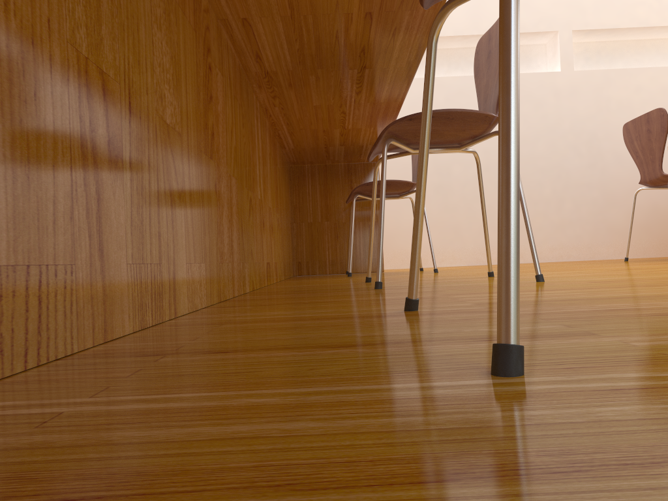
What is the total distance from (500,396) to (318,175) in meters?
2.68

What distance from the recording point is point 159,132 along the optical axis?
73cm

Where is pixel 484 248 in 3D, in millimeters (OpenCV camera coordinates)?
(950, -14, 3656)

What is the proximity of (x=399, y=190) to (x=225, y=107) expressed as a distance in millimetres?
1379

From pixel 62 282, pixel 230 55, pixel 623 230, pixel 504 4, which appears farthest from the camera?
pixel 623 230

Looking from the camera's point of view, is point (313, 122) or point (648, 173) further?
point (648, 173)

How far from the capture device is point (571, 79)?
367 centimetres

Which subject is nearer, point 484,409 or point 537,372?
point 484,409

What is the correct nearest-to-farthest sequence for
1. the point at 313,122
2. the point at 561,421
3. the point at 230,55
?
the point at 561,421 < the point at 230,55 < the point at 313,122

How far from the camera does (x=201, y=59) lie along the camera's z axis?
99 cm

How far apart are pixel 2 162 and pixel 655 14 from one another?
4253 millimetres

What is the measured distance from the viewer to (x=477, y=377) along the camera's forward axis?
0.31 m

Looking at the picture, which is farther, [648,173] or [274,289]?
[648,173]

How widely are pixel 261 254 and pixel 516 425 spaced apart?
4.87 ft

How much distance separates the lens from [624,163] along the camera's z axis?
366cm

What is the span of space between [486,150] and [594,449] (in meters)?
3.66

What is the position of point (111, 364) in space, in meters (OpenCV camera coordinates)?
(-0.16, 0.08, 0.41)

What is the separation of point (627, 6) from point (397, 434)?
425 cm

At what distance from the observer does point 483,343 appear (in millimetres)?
427

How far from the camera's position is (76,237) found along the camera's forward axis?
1.58 feet

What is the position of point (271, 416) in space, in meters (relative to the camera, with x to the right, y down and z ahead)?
(-0.03, 0.07, 0.25)

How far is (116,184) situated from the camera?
58 centimetres

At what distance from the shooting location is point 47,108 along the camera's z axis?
44 centimetres
